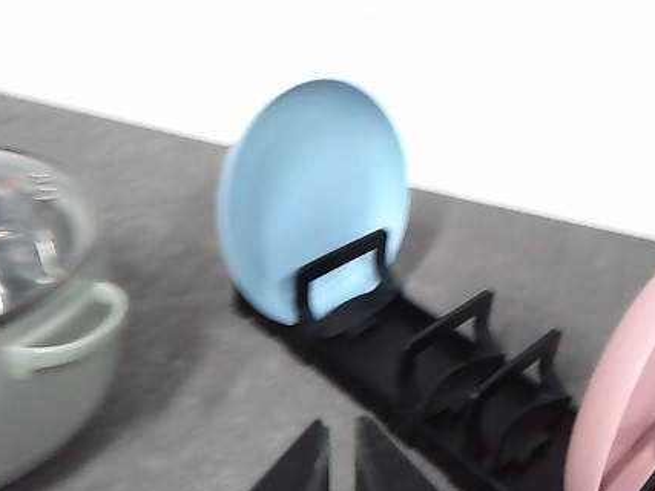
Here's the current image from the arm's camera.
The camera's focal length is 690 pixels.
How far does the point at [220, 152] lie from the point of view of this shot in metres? about 0.852 metres
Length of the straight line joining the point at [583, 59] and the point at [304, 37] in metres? about 0.297 metres
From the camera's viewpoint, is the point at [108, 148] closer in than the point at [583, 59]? no
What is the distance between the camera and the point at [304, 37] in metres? about 0.784 metres
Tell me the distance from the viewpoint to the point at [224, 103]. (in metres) about 0.857 metres
